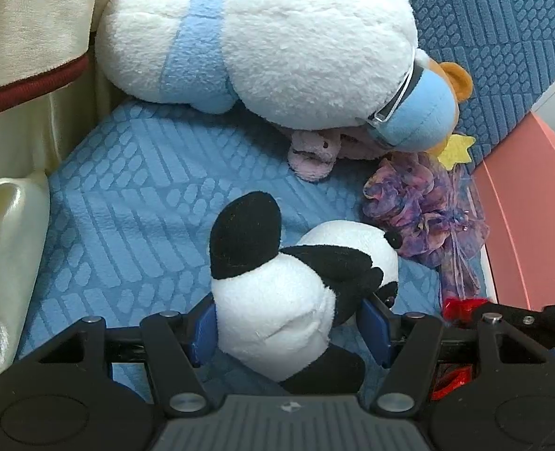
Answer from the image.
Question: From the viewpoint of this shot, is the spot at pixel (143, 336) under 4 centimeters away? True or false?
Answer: False.

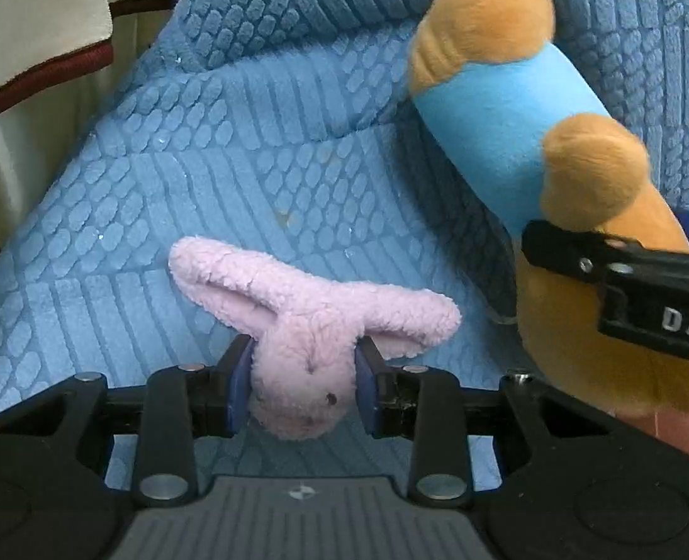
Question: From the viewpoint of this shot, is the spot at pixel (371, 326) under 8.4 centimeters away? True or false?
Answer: False.

